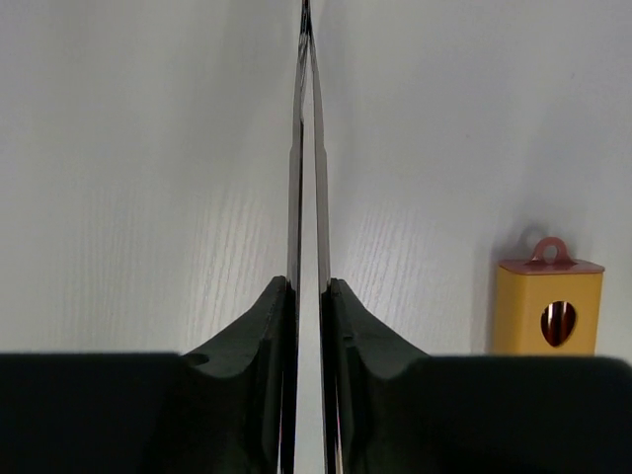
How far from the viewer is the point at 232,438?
6.1cm

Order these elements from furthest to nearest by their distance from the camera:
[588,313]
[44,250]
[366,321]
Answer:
[44,250]
[588,313]
[366,321]

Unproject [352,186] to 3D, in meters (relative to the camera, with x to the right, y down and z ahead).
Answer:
(0.020, -0.032, 0.224)

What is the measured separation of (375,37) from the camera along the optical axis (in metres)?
0.21

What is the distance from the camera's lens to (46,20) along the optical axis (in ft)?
0.69

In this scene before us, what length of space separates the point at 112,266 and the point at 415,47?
8.57 inches

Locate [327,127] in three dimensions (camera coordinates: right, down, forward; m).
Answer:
(0.006, -0.064, 0.219)

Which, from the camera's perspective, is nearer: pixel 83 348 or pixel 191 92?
pixel 191 92

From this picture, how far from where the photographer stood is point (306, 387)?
0.24m

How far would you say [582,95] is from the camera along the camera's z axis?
21.6cm

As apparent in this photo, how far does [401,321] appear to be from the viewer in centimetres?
23.7

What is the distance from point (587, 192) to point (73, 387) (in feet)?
0.87

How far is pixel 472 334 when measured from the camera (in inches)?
9.39

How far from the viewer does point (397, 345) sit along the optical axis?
0.280ft

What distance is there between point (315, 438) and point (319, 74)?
22.5cm

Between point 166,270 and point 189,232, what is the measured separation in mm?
27

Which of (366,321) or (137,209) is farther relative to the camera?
(137,209)

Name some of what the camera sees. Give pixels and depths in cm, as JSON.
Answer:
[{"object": "long orange block", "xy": [549, 308], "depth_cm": 21.0}]
